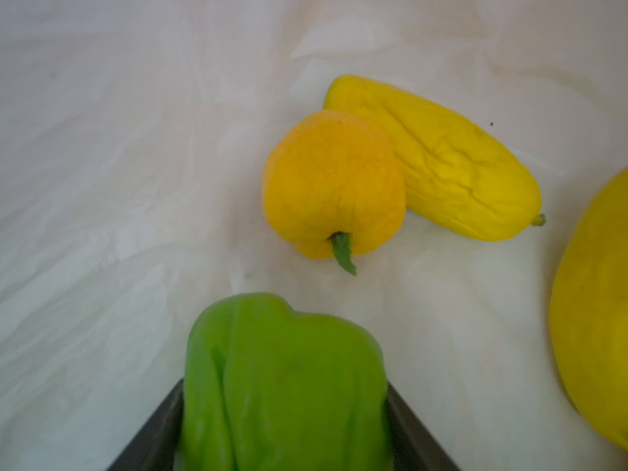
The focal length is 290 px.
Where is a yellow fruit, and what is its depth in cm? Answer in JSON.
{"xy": [468, 184], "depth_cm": 13.4}
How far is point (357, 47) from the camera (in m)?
0.24
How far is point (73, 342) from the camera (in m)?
0.13
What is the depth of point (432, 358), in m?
0.13
